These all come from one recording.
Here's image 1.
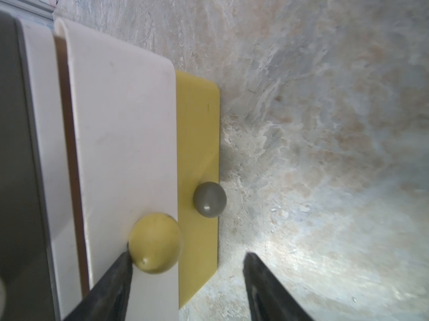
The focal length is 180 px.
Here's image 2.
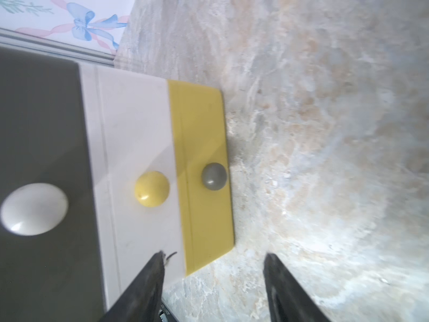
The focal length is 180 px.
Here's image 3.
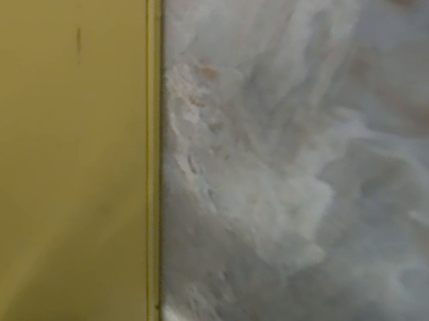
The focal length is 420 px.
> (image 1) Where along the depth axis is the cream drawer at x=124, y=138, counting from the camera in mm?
84
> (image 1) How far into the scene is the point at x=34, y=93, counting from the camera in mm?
61
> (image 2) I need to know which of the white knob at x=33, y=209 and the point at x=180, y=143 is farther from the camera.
point at x=180, y=143
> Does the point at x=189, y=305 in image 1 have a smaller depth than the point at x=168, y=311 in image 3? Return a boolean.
false
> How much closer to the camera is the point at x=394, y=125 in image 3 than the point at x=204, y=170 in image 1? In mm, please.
90
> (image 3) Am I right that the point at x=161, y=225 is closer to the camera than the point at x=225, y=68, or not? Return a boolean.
false
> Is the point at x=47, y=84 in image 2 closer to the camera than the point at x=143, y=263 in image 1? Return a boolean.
false
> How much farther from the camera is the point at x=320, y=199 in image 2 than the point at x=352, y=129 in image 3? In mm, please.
78
